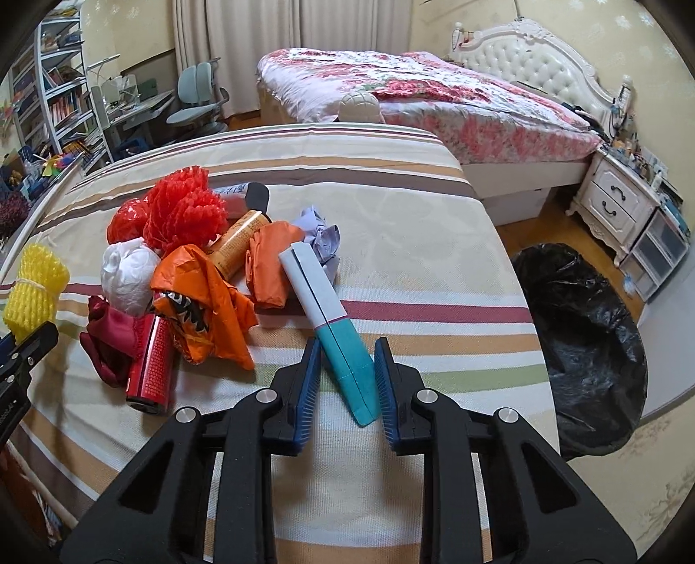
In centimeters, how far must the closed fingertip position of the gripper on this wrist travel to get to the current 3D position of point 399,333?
2.9

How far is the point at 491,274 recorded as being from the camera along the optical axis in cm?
16.8

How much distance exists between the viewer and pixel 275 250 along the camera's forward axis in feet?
0.468

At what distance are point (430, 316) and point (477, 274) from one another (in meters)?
0.052

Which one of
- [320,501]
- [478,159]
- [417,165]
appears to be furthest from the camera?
[478,159]

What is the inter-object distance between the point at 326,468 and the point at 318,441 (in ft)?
0.045

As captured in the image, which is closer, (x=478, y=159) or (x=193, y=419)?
(x=193, y=419)

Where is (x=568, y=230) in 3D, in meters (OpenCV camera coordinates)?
(1.361, -0.310, 1.224)

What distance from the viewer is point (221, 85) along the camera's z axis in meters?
1.877

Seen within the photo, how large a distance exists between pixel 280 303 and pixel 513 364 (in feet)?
0.440

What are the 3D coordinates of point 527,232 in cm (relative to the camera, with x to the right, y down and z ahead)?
(95.3, -25.5, 117.8)

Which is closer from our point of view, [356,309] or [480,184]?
[356,309]

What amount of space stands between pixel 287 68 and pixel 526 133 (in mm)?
1055

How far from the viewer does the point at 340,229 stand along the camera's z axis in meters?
0.190

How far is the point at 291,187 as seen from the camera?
0.742 feet

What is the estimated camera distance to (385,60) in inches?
60.17

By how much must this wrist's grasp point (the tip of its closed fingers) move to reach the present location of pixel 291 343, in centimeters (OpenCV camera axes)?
(-3.0, -0.4, 0.3)

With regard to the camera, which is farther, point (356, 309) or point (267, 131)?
point (267, 131)

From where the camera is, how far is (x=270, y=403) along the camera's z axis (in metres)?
0.072

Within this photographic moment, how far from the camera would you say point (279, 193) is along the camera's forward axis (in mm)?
221

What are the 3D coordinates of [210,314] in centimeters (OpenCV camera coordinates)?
(-6.3, 1.6, 10.9)

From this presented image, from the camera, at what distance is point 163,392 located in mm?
97

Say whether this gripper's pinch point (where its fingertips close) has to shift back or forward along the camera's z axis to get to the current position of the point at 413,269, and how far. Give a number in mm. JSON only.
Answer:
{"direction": "forward", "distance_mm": 39}

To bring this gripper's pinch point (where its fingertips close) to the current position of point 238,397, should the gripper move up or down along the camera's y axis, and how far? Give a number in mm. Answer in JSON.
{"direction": "down", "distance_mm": 20}

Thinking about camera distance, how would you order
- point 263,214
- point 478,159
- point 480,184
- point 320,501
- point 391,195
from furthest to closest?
point 480,184, point 478,159, point 391,195, point 263,214, point 320,501

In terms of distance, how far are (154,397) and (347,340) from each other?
3.84 inches

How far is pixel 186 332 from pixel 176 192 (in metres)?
0.088
